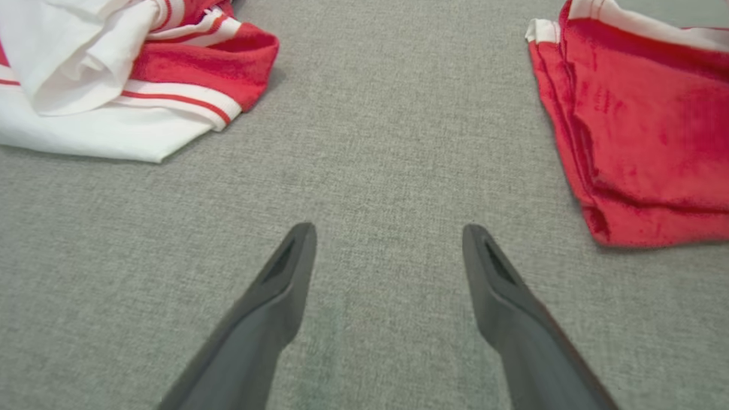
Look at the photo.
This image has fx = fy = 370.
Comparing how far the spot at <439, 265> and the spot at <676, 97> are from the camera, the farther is the spot at <676, 97>.
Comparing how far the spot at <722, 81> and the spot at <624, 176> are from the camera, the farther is the spot at <722, 81>.
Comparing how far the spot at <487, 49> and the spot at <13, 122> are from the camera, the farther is the spot at <487, 49>.
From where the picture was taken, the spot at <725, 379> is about 11.0 cm away.
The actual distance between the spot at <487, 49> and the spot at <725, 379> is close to 19.1 cm.
